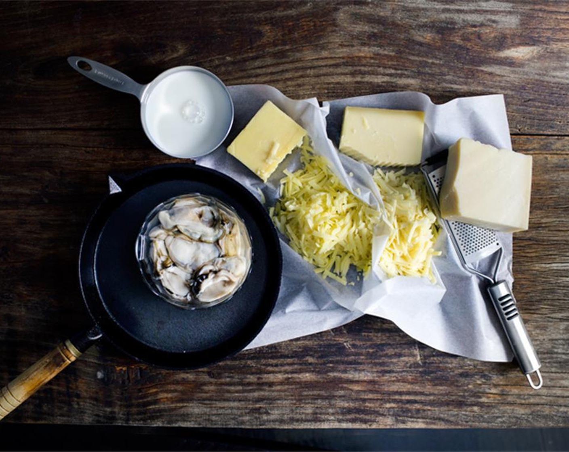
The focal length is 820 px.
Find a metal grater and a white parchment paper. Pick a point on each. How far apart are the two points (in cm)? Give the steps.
Metal grater: at (496, 289), depth ~ 82.2 cm
White parchment paper: at (395, 296), depth ~ 80.9 cm
Gap across the image ~ 10.3 cm
Depth gap = 82.2 - 80.9 = 1.3 cm
Distance = sqrt(gap across the image**2 + depth gap**2) = sqrt(10.3**2 + 1.3**2) = 10.4 cm
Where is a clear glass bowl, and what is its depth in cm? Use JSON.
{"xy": [151, 266], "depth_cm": 73.8}
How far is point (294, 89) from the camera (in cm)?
84.1
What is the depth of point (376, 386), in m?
0.83
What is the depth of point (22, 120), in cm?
84.1
